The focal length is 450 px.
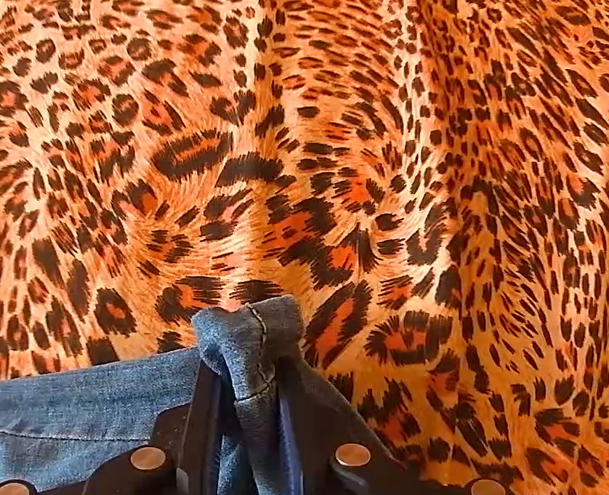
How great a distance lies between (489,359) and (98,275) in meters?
0.183

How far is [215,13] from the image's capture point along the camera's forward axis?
0.805 feet

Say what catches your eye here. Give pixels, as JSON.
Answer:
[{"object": "bunched hem", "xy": [250, 336]}]

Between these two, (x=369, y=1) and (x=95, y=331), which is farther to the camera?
(x=369, y=1)

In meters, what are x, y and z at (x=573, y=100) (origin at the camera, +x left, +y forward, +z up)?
(-0.177, 0.241, 0.093)

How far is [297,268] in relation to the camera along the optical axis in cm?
19.8

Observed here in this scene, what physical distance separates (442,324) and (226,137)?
0.444 feet

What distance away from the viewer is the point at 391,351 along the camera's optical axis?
188 millimetres

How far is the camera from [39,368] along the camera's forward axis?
17.4 cm

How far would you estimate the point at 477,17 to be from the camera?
0.834 feet

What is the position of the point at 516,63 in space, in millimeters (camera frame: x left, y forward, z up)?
(-138, 246, 115)

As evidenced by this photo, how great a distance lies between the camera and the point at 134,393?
0.421ft

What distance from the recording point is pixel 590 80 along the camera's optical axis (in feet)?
0.811

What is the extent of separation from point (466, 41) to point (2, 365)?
12.47 inches

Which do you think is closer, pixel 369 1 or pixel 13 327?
pixel 13 327

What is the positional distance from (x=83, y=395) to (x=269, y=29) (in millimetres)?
217

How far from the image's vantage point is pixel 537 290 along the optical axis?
202 mm
